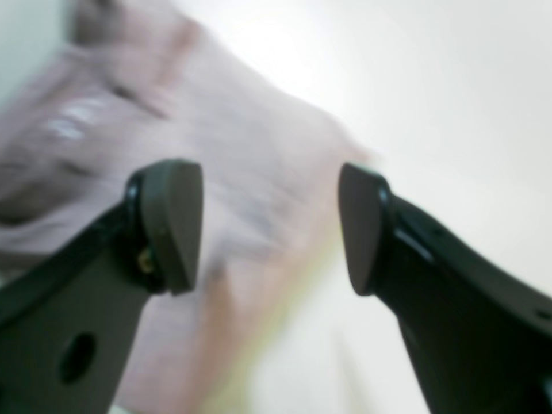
Operator: What's the length of the vector from point (461, 161) to point (214, 179)? [millimetres]
Robot: 162
Operator: Find the distance between point (382, 357) and point (273, 343). [millimetres]
Robot: 66
Operator: What is the Euclidean distance between point (260, 104) and point (452, 117)? [millimetres]
Robot: 129
Operator: Distance from camera to point (273, 343): does it exceed 150 mm? Answer yes or no.
Robot: Yes
